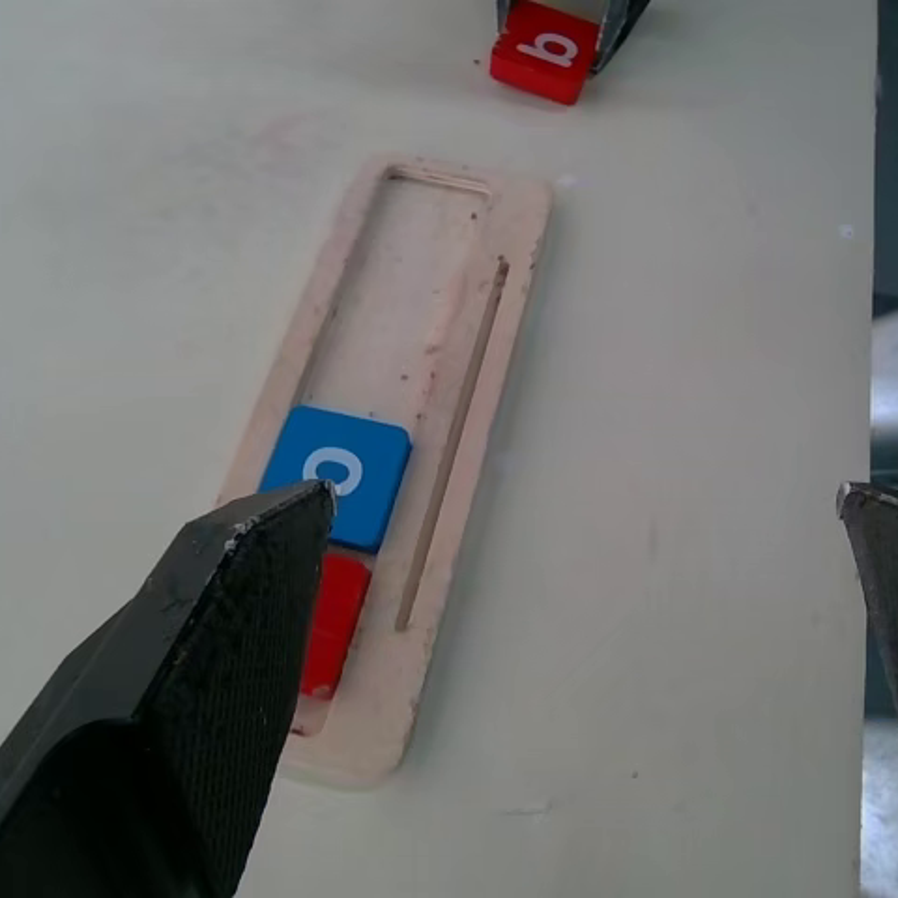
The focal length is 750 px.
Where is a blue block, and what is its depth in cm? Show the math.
Pixel: (362, 453)
Opposite edges: (274, 455), (395, 493)
Size in the image = √((395 − 274)² + (493 − 455)²) = 127 px
Physical size ≈ 3.1 cm
Distance = focal length × physical size / size in the image = 750 × 3.1 / 127 = 18.3 cm
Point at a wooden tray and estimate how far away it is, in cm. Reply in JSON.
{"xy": [403, 328], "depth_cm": 20.3}
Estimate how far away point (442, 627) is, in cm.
17.2
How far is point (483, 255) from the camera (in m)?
0.210
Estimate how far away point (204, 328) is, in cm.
20.0
